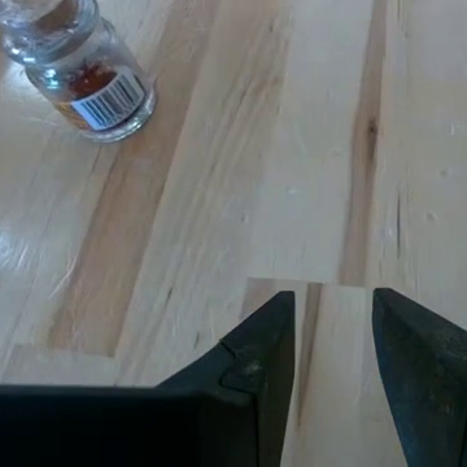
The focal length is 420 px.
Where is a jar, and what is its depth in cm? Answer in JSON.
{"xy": [62, 40], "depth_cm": 15.4}
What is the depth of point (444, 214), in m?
0.152
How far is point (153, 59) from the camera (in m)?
0.215
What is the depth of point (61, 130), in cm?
20.5
